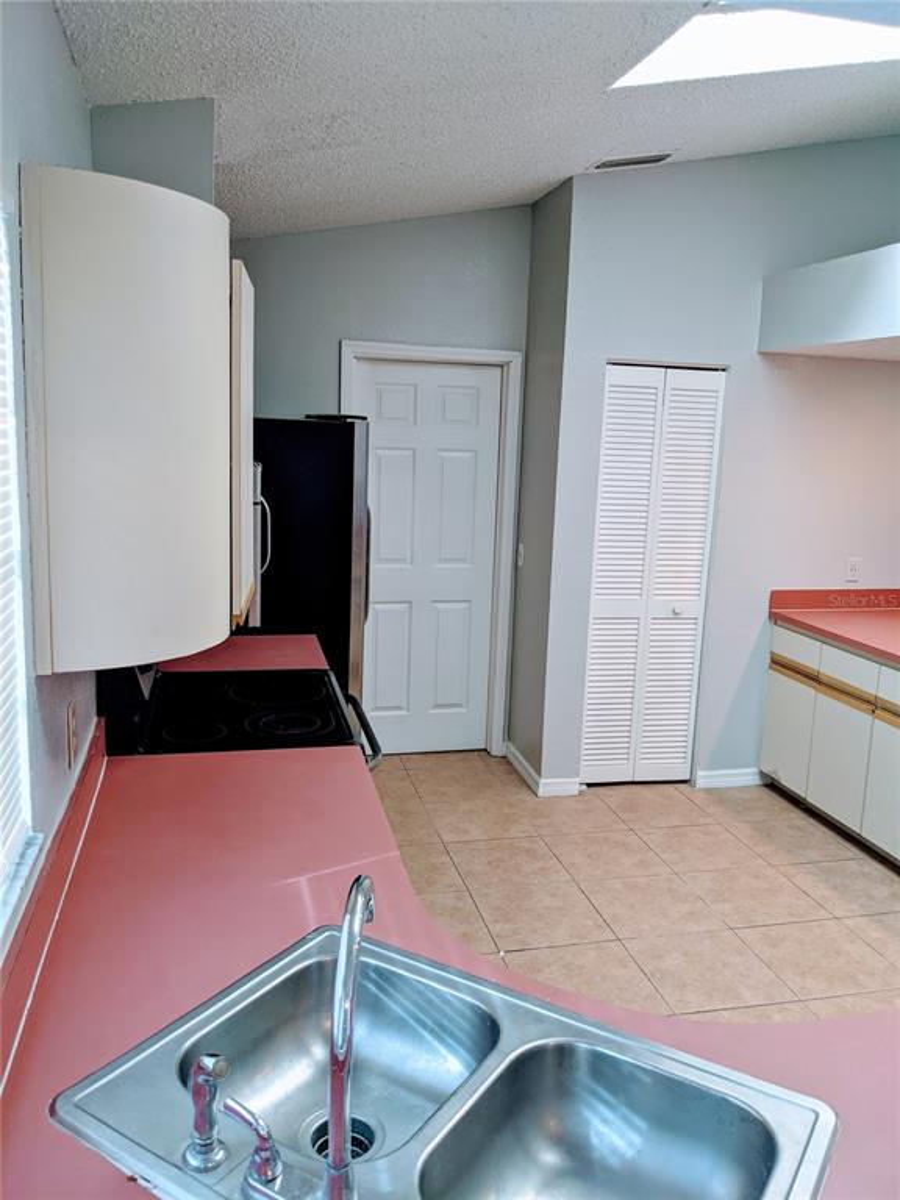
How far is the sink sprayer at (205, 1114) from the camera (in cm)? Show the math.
Edge pixels: (205, 1055), (204, 1172)
Real size: about 13.2 cm
Size in pixels = sqrt((205 - 204)^2 + (1172 - 1055)^2) = 117 px
Focal length: about 940 px
Depth = focal length * real size / size in pixels = 940 * 13.2 / 117 = 106.1 cm
